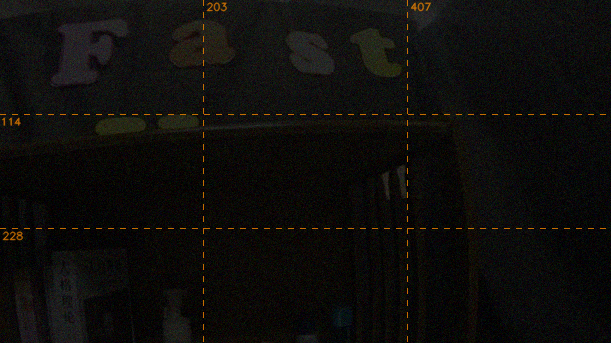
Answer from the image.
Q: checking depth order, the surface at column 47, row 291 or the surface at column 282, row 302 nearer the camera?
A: The surface at column 47, row 291.
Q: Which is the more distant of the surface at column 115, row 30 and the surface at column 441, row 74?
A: The surface at column 441, row 74.
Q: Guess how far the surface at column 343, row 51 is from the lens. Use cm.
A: 147 cm.
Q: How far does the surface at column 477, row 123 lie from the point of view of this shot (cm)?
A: 131 cm.
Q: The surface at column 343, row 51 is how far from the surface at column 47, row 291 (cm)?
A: 138 cm.
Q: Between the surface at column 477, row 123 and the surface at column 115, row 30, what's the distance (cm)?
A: 136 cm.
